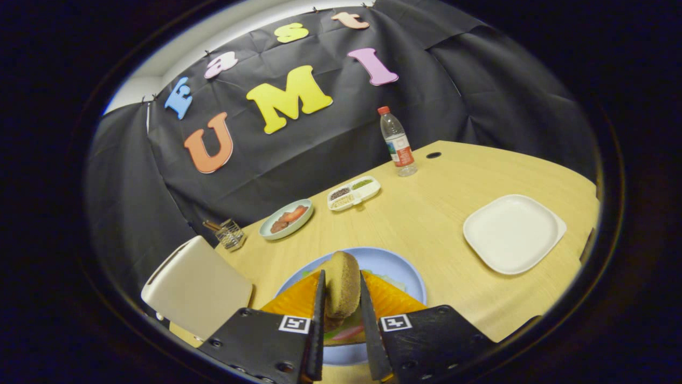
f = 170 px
The wooden tabletop located at [448, 208] vs the blue plate located at [397, 267]: how much deeper into the scene is the first? (in mm)

It's 95 mm deeper.

how far away is the spot at [398, 149] from the camera in this shot
(in mm)

Roughly 450 mm.

Depth check: which is nearer the camera, the spot at [454, 300] or the spot at [243, 101]?

The spot at [454, 300] is nearer the lens.

Estimate, in the real 3D scene, the distance from the wooden tabletop located at [448, 208] to the blue plate located at [397, 267]. (in mm)

About 178 mm.

